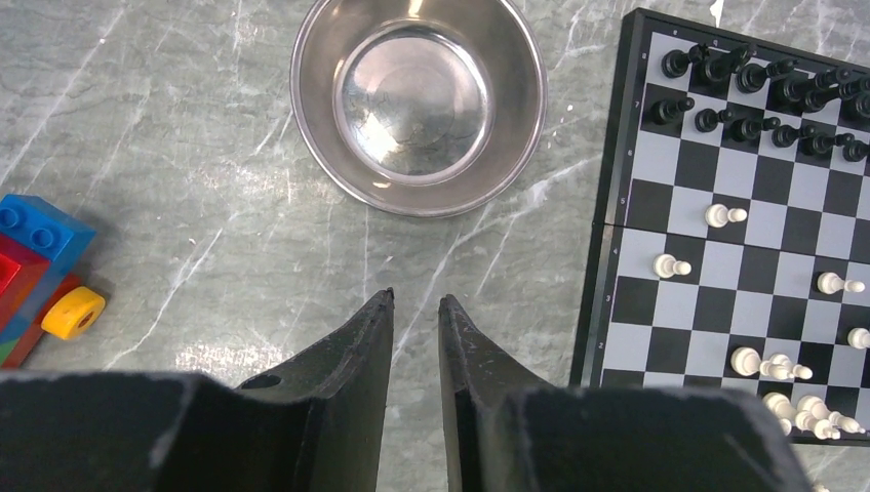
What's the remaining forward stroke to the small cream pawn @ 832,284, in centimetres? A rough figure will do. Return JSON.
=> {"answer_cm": 10}
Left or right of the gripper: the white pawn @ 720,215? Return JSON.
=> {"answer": "right"}
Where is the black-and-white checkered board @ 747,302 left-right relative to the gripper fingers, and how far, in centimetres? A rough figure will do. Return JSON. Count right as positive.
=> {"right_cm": 23}
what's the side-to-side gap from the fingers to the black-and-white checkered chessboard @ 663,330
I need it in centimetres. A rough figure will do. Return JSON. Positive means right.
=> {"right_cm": 16}
